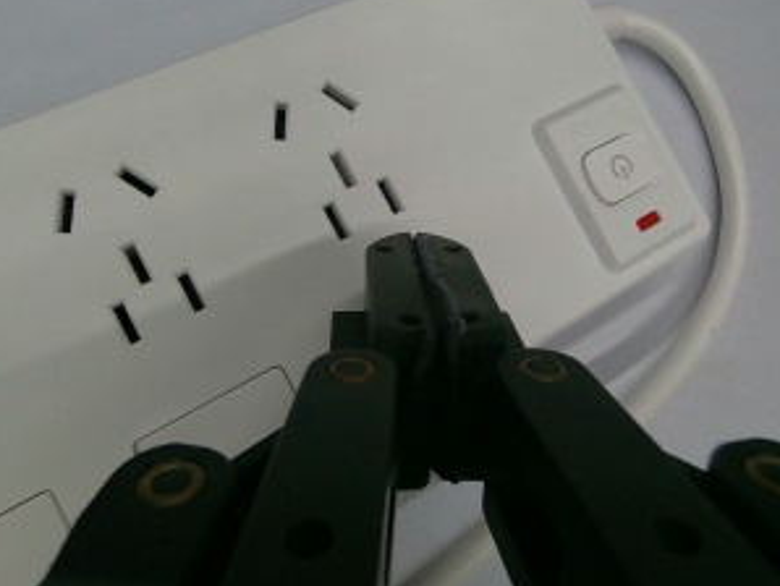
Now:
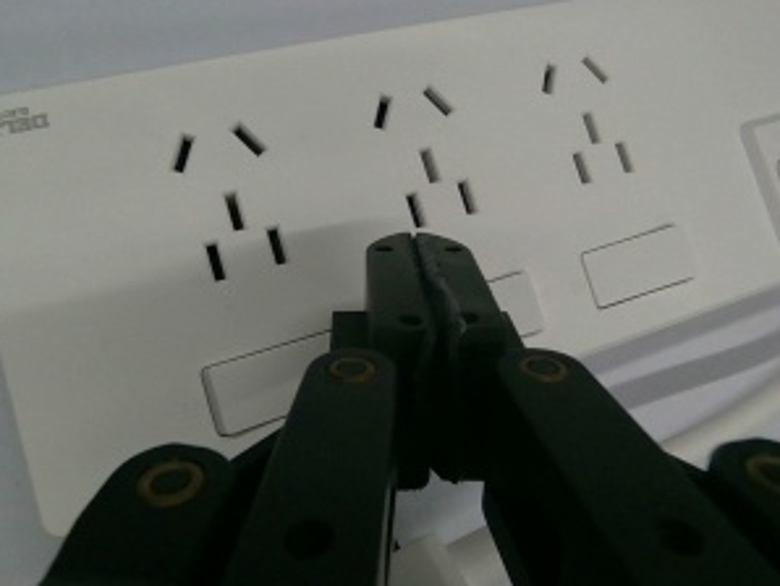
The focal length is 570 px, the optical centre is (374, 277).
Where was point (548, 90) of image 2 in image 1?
[284, 134]
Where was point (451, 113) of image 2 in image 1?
[157, 193]
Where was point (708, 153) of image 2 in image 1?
[495, 167]
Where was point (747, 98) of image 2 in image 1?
[536, 90]
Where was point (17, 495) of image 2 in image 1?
out of view
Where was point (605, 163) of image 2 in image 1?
[367, 209]
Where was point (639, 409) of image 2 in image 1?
hidden
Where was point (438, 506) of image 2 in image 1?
out of view
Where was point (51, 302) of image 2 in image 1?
out of view
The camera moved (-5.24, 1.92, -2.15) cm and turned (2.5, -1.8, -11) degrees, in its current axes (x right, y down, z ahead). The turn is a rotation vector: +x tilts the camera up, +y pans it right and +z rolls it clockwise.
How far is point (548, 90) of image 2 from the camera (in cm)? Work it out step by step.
Match in image 1: (284, 134)
Lens distortion: small
Without the rotation = (284, 134) rotated by (-2.5, 1.8, 11) degrees = (329, 148)
Disparity in x = 329 − 548 = -219 px
Pixels from centre = 329 − 374 = -45 px
Depth = (focal length × move right − pixels from centre × move ahead) ÷ disparity = (570 × (-5.24) − (-45) × (-2.15)) ÷ (-219) = (-2986.8 − 96.75) ÷ (-219) = -3083.55 ÷ (-219) = 14.1 cm
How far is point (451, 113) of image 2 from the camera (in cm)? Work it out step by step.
Match in image 1: (157, 193)
Lens distortion: small
Without the rotation = (157, 193) rotated by (-2.5, 1.8, 11) degrees = (196, 182)
Disparity in x = 196 − 451 = -255 px
Pixels from centre = 196 − 374 = -178 px
Depth = (focal length × move right − pixels from centre × move ahead) ÷ disparity = (570 × (-5.24) − (-178) × (-2.15)) ÷ (-255) = (-2986.8 − 382.7) ÷ (-255) = -3369.5 ÷ (-255) = 13.2 cm
